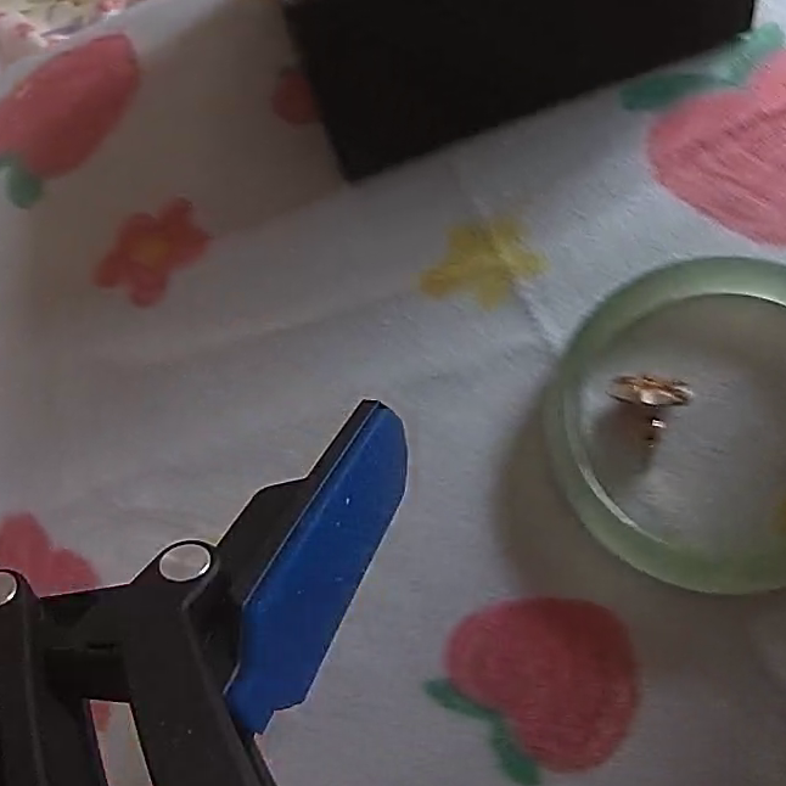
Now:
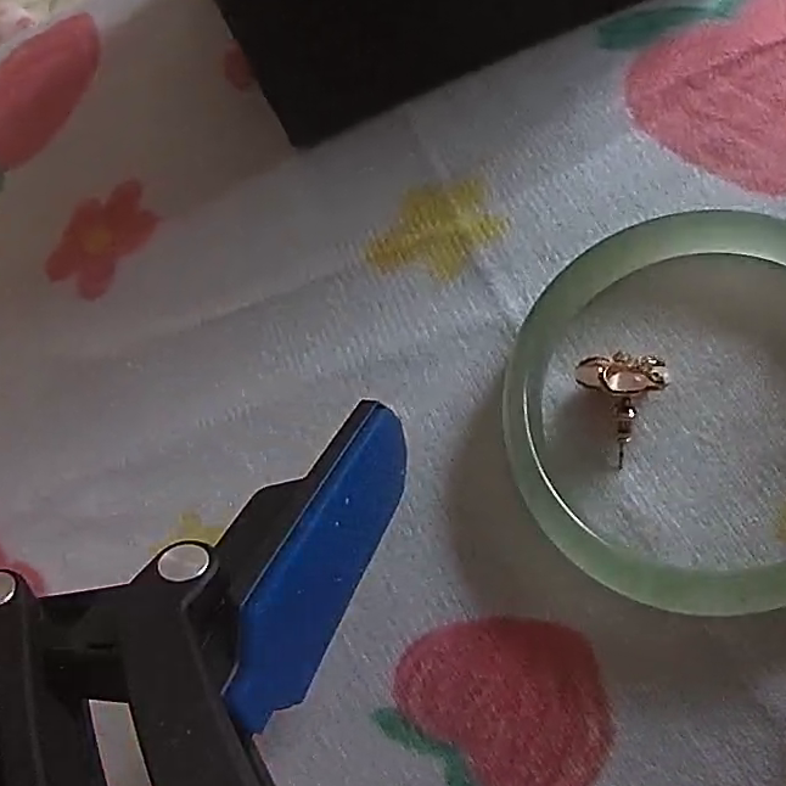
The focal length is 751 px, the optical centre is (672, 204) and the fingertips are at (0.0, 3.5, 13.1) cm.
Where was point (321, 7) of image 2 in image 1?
[386, 59]
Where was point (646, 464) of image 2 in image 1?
[668, 468]
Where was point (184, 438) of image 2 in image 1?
[238, 441]
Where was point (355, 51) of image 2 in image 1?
[410, 99]
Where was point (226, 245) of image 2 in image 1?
[280, 266]
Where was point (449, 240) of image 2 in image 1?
[493, 272]
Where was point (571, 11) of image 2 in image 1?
[598, 74]
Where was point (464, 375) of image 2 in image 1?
[509, 390]
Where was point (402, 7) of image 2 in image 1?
[454, 63]
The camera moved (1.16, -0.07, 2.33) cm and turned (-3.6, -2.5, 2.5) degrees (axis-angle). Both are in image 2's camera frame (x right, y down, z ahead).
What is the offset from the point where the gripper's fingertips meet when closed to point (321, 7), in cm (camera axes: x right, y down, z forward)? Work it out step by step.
Same point in image 1: (386, 59)
Lens distortion: too large to triangulate
Depth by eye ≈ 13.6 cm
Right of the camera ≈ -7.1 cm
Down from the camera ≈ -4.0 cm
Offset = (right, down, depth) − fingertips = (-7.1, -4.0, 13.6) − (0.0, 3.5, 13.1) = (-7.1, -7.5, 0.5) cm
Is that point where the fingertips would close? no
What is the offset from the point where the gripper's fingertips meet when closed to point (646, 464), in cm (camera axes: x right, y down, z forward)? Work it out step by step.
Same point in image 1: (668, 468)
Lens distortion: small
With the camera's turn undone = (668, 468) rotated by (3.6, 2.5, -2.5) degrees = (711, 416)
Disparity in x = 711 − 646 = 65 px
Pixels from centre = 711 − 672 = 39 px
Depth = (focal length × move right − pixels from centre × move ahead) ÷ disparity = (751 × 1.16 − 39 × 2.33) ÷ 65 = (871.16 − 90.87) ÷ 65 = 780.29 ÷ 65 = 12.0 cm
Right of the camera = (x − centre x) × depth ÷ focal length = (646 − 672) × 12.0 ÷ 751 = -0.4 cm
Down from the camera = (y − centre y) × depth ÷ focal length = (464 − 204) × 12.0 ÷ 751 = 4.2 cm
Offset = (right, down, depth) − fingertips = (-0.4, 4.2, 12.0) − (0.0, 3.5, 13.1) = (-0.4, 0.7, -1.1) cm
Is that point where the fingertips would close? yes
